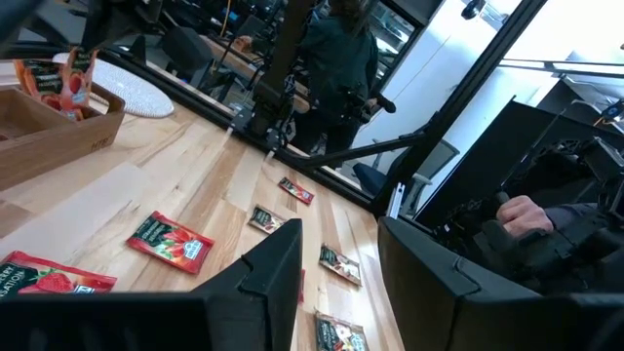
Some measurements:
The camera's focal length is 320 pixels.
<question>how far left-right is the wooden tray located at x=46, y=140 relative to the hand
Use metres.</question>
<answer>left: 0.263</answer>
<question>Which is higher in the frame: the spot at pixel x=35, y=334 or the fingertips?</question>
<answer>the fingertips</answer>
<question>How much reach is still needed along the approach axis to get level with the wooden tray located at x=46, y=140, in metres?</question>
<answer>0.191</answer>
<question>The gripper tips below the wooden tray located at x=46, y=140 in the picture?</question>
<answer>yes</answer>
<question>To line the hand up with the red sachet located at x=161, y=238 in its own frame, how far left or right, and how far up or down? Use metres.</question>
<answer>left: 0.171, down: 0.115</answer>
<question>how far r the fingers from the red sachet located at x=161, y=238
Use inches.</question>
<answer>11.1</answer>
